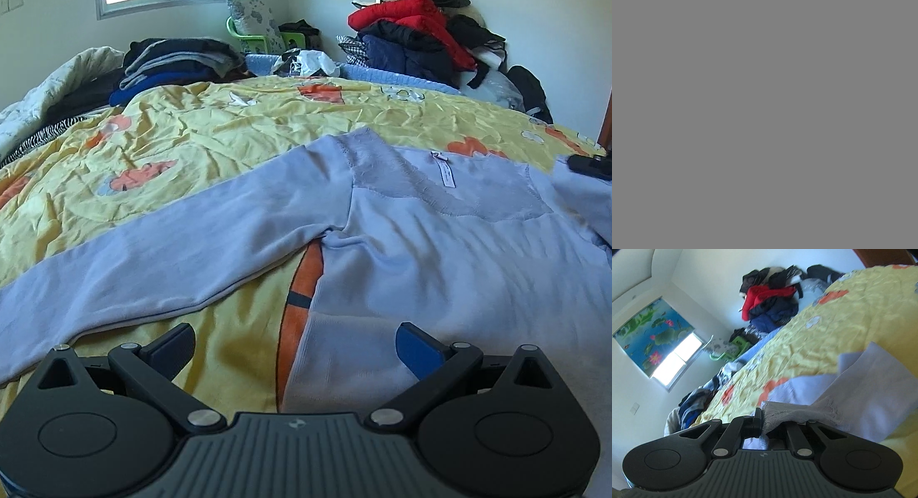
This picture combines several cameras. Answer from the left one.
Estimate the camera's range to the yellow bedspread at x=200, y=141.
The depth is 36.4cm.
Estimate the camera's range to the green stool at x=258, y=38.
The depth is 168.3cm.
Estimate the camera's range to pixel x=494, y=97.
The depth is 128.6cm.
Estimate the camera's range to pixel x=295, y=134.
The depth is 36.7cm.
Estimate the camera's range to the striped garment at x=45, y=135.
The depth is 54.1cm.
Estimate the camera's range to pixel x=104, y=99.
The depth is 62.2cm.
